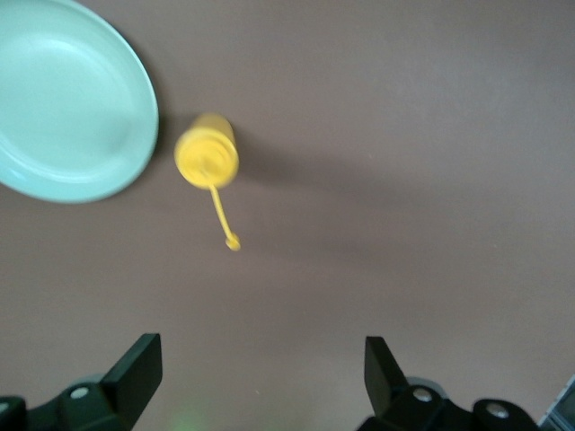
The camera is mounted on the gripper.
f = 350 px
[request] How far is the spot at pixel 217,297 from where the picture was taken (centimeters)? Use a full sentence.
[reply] Seen from the camera, the spot at pixel 217,297 lies at a depth of 49.1 cm.
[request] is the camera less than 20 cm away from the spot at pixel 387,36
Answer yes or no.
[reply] No
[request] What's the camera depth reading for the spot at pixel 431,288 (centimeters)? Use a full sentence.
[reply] Relative to the camera, the spot at pixel 431,288 sits at a depth of 54.9 cm.
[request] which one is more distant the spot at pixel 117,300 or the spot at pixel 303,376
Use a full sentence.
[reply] Looking at the spot at pixel 117,300 and the spot at pixel 303,376, the one further back is the spot at pixel 303,376.
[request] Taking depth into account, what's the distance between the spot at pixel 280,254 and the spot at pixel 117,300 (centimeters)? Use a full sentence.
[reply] In the real scene, the spot at pixel 280,254 and the spot at pixel 117,300 are separated by 22.9 cm, point to point.
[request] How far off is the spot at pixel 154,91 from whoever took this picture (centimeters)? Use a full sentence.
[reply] Measured from the camera, the spot at pixel 154,91 is 37.7 cm away.
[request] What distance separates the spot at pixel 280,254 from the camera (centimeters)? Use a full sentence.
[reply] The spot at pixel 280,254 sits 47.9 cm from the camera.
